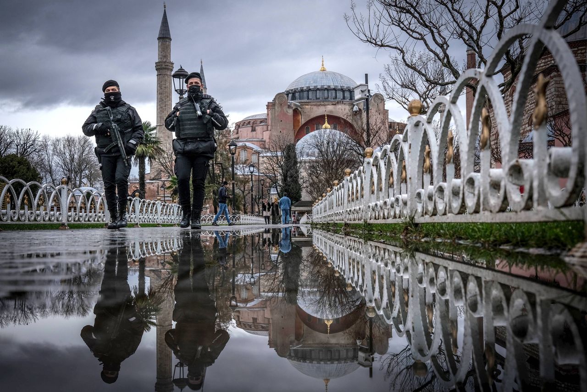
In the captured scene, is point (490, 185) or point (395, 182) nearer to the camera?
point (490, 185)

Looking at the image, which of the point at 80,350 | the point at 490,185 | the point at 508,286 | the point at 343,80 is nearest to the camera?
the point at 80,350

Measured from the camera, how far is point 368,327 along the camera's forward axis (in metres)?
1.26

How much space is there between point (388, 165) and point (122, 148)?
467cm

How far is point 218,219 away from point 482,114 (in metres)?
24.5

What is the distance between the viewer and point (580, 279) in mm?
1439

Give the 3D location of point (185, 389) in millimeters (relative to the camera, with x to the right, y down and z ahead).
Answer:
(-161, 287, 763)

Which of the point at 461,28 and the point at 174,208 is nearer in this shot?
the point at 461,28

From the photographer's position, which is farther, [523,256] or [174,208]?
[174,208]

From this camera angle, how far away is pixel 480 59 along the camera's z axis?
13.9 meters

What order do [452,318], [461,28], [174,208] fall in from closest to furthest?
[452,318] < [461,28] < [174,208]

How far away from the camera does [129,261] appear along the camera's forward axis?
2.86 metres

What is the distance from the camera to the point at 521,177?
87.0 inches

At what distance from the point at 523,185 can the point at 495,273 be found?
0.47 meters

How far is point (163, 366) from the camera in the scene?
2.80 feet

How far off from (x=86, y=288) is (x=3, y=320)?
0.56m

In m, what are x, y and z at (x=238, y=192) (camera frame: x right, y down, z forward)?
(-6.02, -0.42, 55.94)

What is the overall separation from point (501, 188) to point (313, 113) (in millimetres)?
69537

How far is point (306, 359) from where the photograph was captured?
95cm

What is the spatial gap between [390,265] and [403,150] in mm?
2171

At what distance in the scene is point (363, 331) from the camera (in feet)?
3.97

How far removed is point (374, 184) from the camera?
6.31 metres

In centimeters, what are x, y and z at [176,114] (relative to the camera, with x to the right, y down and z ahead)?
(-190, -133, 836)
